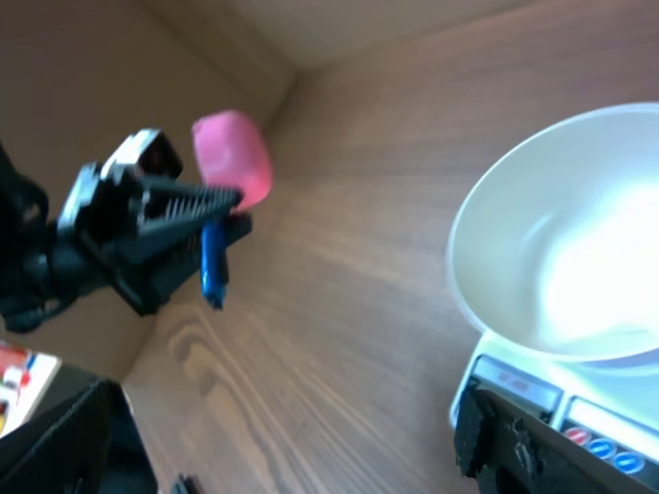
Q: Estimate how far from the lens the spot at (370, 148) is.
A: 0.654 m
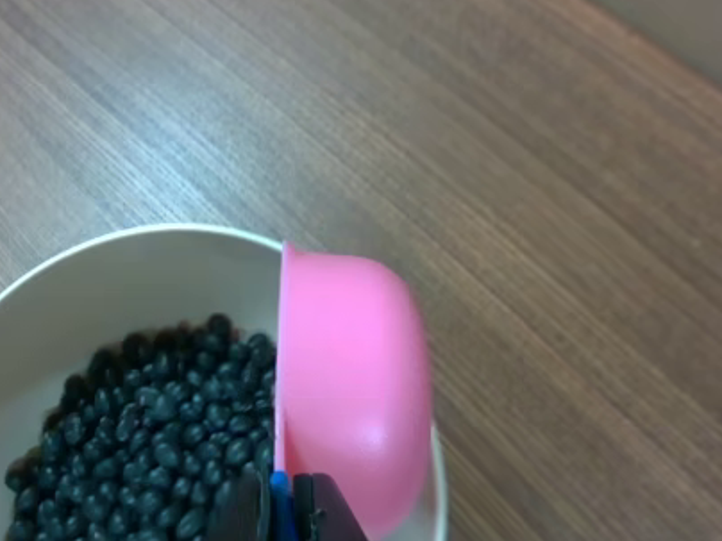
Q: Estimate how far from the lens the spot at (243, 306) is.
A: 0.223 m
